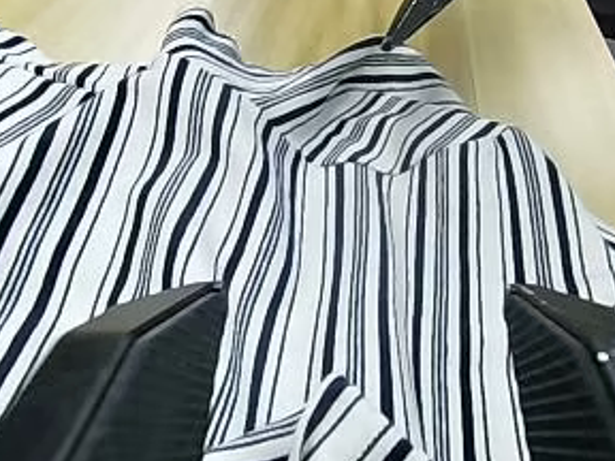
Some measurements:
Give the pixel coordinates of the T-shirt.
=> (122,212)
